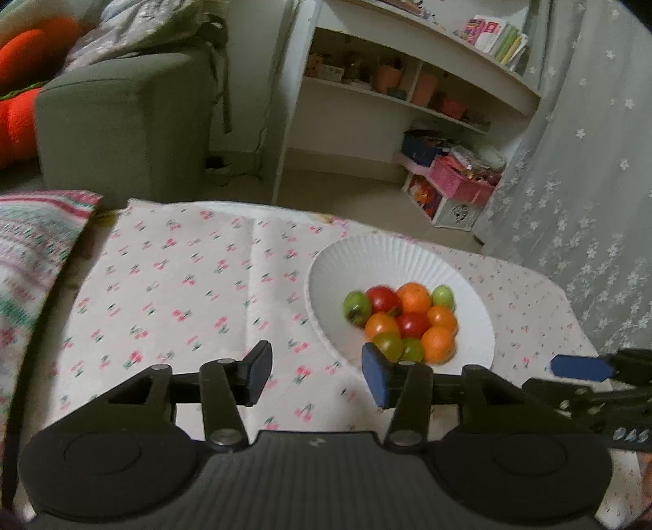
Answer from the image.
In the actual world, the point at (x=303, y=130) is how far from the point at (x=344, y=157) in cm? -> 23.7
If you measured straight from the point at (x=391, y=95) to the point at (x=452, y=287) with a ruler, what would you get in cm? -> 98.8
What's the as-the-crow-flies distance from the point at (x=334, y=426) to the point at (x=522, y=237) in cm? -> 105.4
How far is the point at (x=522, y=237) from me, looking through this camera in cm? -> 92.3
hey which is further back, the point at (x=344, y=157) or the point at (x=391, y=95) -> point at (x=344, y=157)
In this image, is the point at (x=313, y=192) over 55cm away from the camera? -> yes
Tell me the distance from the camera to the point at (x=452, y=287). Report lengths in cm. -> 34.1
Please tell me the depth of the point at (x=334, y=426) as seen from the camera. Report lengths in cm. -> 23.0
